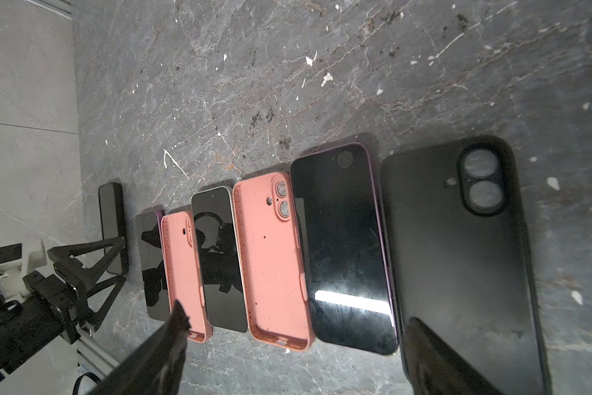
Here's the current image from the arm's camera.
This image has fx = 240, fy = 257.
**As seen from the camera, a string stretched from the gripper to the purple-edged phone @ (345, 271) would run in which direction, left or right?**
Right.

**Is the strip of image to the left of the black phone case @ (459, 254) narrower than the strip to its right?**
No.

**Which direction, left or right, do you sweep the purple-edged phone to get it closer to the gripper, as the camera sees it?**
Left.

